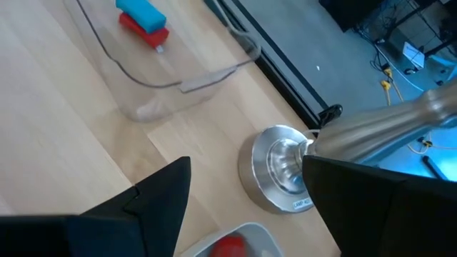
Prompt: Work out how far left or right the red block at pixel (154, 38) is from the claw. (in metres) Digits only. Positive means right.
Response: -0.114

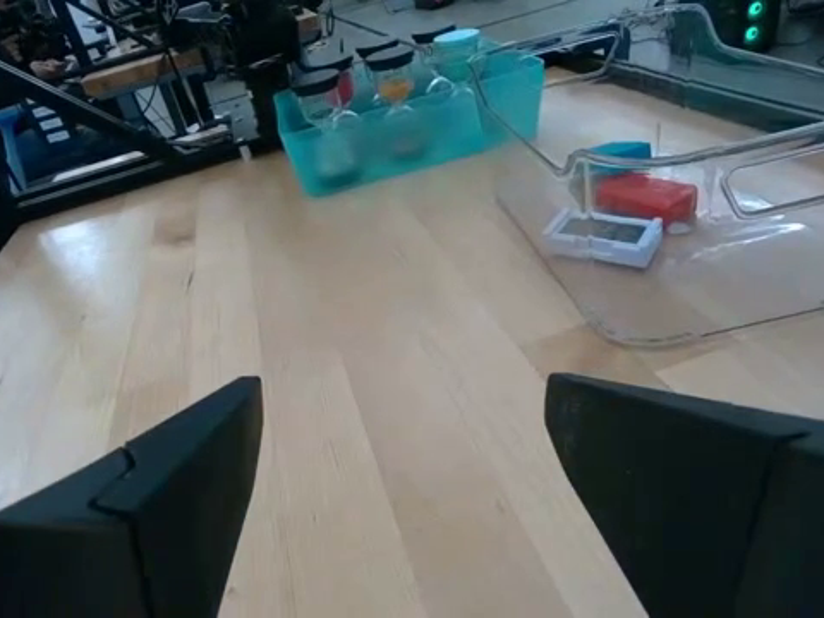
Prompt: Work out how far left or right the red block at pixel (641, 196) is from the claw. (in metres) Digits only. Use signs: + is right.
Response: 0.178

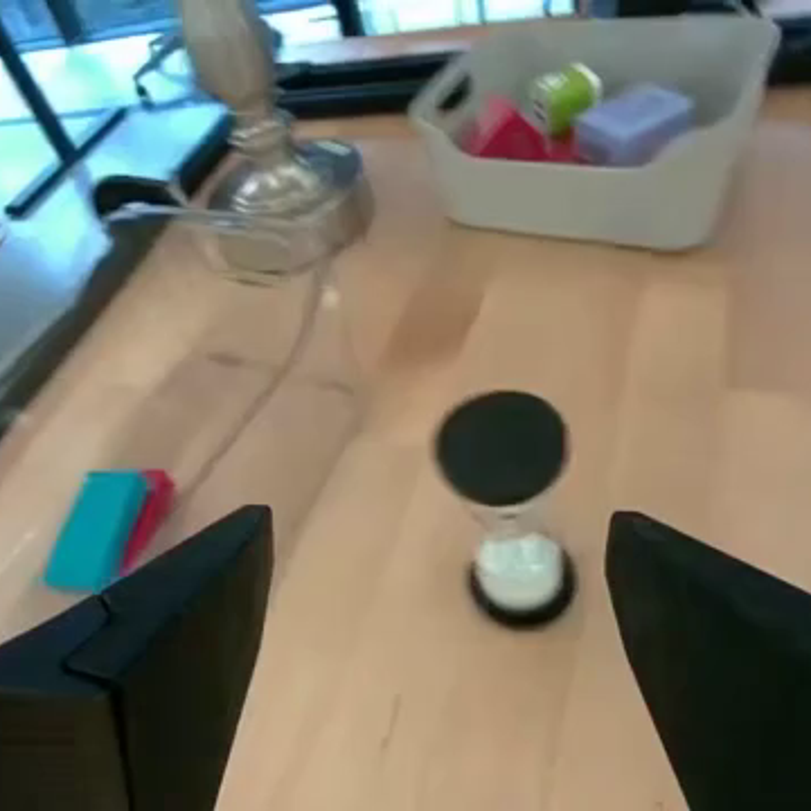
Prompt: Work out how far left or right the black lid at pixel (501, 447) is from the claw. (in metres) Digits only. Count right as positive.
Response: 0.035

